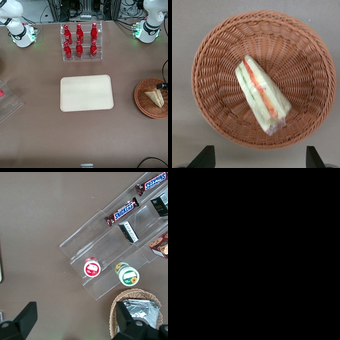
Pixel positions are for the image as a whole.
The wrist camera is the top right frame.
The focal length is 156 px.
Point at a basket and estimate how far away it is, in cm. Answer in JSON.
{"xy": [312, 52], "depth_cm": 29.9}
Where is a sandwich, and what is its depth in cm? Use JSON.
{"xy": [262, 94], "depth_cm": 27.2}
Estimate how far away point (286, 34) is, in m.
0.301
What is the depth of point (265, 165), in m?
0.462
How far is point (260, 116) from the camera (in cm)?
26.4
